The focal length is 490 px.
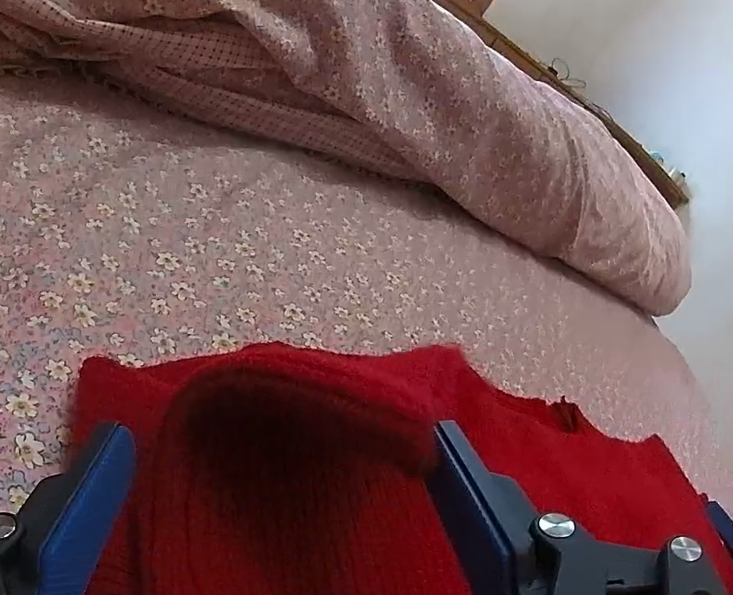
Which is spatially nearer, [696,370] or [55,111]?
[55,111]

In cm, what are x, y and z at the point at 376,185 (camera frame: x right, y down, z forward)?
(1.1, -10.1, 43.3)

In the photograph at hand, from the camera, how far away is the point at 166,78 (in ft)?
0.977

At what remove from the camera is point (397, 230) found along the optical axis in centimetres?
39.6

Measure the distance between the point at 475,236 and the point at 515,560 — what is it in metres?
0.449

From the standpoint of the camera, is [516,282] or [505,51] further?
[505,51]

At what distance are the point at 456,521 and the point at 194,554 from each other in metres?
0.074

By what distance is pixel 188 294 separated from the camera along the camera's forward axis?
0.718ft

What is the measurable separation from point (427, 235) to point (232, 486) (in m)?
0.325

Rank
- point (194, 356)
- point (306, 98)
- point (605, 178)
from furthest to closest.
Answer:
point (605, 178)
point (306, 98)
point (194, 356)

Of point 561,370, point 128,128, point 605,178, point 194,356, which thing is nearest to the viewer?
point 194,356

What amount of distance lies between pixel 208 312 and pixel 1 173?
0.437ft

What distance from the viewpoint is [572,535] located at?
0.073m

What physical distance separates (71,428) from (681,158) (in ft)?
8.131

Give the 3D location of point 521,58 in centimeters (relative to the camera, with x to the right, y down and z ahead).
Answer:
(79.8, -114.6, 210.1)

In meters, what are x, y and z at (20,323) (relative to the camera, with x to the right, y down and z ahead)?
(-0.130, 0.010, 0.152)

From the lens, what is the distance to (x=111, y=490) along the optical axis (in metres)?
0.088

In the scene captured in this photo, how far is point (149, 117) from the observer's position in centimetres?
30.0

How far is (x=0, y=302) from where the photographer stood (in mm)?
151

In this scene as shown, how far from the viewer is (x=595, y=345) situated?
1.671 feet

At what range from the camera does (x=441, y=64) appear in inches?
14.51

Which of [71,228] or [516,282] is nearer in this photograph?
[71,228]

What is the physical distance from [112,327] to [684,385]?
808mm
